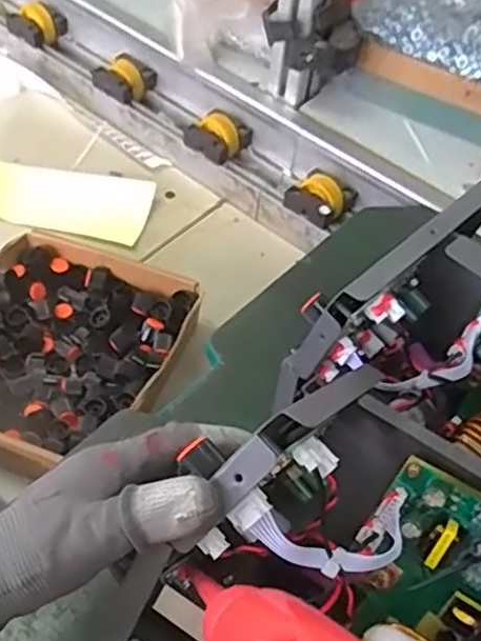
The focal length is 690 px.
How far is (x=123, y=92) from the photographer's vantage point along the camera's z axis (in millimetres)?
840

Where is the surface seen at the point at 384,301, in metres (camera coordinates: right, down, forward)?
(0.079, -0.007, 0.401)

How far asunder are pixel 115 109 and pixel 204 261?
237 mm

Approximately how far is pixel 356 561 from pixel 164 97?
0.68m

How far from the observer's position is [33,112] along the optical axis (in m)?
0.88

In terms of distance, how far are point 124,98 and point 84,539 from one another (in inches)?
26.46

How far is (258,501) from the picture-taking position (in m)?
0.28

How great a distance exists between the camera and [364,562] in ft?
0.93

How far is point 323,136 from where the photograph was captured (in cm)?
77.0

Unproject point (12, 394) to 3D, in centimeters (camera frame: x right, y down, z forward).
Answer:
(-19.6, 6.4, 57.5)

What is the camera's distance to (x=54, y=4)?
3.011 feet

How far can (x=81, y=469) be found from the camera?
0.978 ft

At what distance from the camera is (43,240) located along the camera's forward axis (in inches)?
25.96

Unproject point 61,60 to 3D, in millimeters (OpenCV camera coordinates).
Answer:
(-220, -305, 895)

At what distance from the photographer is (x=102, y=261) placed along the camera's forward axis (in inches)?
25.92

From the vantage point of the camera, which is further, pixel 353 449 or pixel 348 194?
pixel 348 194

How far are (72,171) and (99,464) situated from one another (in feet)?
1.86

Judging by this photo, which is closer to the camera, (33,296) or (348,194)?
(33,296)

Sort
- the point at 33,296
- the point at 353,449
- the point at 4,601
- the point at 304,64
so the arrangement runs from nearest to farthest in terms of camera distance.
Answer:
the point at 4,601
the point at 353,449
the point at 33,296
the point at 304,64

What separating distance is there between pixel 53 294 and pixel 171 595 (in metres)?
0.41

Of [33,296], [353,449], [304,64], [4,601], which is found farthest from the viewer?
[304,64]

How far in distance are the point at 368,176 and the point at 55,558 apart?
0.56 meters
